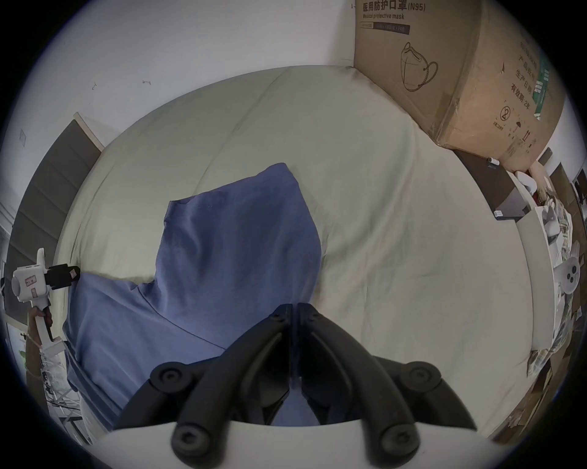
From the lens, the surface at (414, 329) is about 0.119 m away.
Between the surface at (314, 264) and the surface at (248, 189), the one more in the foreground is the surface at (314, 264).
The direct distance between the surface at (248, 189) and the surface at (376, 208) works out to 0.146 m.
